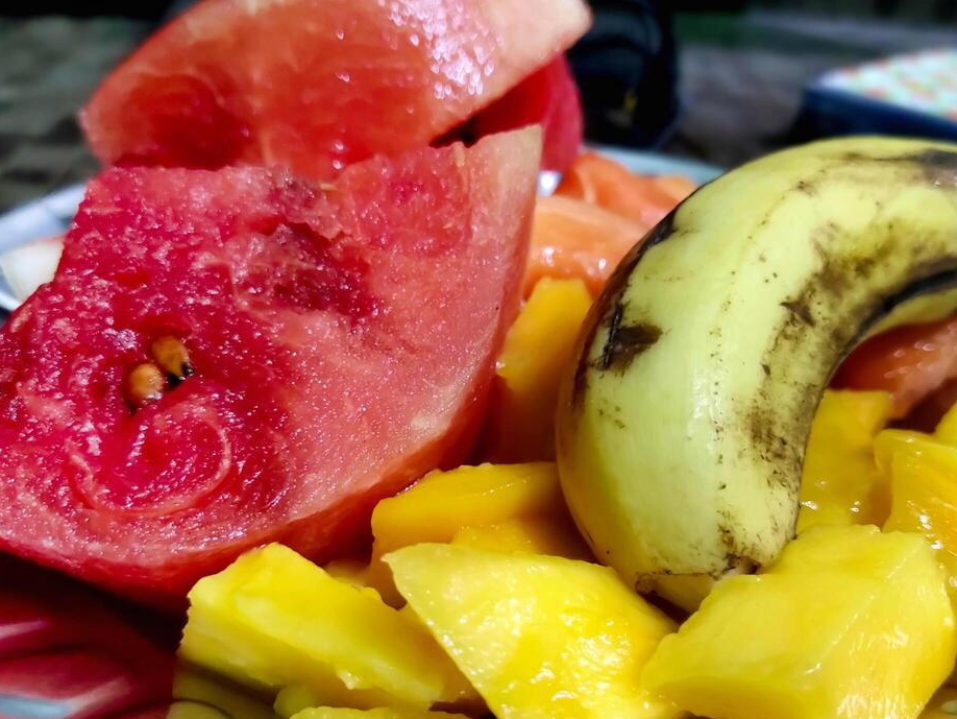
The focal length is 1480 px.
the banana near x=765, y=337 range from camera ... 26.3 cm.
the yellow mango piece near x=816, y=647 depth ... 22.9 cm.
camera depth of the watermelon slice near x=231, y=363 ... 27.4 cm.
